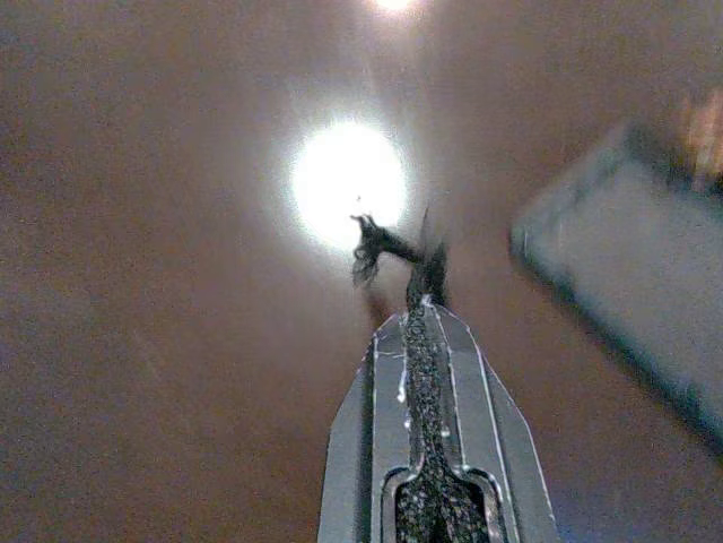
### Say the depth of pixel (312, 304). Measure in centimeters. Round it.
13 cm.

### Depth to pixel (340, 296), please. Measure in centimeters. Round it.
13 cm.

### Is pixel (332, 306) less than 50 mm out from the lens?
Nope.

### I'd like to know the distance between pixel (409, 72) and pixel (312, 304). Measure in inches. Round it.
4 in.

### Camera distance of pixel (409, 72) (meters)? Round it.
0.17 m.

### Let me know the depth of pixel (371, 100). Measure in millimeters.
165 mm.

